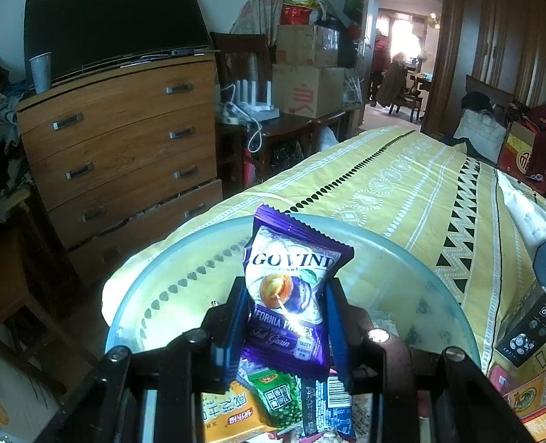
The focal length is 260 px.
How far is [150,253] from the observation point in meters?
0.43

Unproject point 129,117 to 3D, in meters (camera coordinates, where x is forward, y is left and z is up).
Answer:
(0.730, 0.481, 0.347)

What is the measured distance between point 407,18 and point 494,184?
4.65m

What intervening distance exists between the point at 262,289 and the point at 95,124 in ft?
2.78

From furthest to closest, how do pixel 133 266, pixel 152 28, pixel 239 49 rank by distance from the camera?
pixel 239 49, pixel 152 28, pixel 133 266

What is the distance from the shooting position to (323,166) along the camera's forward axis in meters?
0.67

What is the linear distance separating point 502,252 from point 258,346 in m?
0.69

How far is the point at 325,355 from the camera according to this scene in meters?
0.09

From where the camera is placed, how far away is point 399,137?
0.97 meters

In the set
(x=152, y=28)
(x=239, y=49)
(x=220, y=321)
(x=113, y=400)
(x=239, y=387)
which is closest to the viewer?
(x=113, y=400)

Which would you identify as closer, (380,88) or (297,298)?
(297,298)

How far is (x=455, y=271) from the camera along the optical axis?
0.42 m

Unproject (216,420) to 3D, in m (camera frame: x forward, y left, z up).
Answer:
(0.178, 0.052, -0.175)

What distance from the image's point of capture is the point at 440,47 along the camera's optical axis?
1.36m

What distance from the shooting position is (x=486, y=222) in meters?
0.56

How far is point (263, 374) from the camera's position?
0.668 ft

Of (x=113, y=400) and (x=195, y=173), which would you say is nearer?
(x=113, y=400)

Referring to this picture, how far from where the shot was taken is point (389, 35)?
11.581 feet

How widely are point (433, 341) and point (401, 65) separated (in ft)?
13.81

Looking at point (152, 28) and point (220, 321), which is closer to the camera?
point (220, 321)

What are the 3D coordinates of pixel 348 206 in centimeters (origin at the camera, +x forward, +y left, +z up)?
(54.5, -16.1, 3.2)

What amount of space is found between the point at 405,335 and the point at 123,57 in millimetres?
1130

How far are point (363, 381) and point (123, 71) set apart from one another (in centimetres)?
92.4
